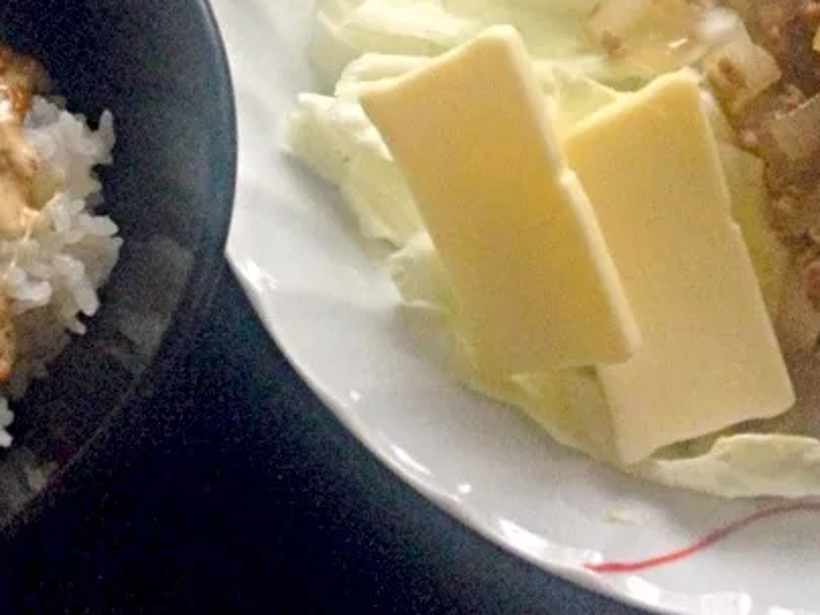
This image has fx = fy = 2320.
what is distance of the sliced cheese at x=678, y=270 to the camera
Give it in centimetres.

41.6 cm.

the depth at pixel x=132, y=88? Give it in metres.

0.430 m.

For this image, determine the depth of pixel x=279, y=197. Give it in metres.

0.429 m.

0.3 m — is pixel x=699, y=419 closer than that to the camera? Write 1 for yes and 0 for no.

0

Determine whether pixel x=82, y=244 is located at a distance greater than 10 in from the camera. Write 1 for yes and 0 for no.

1

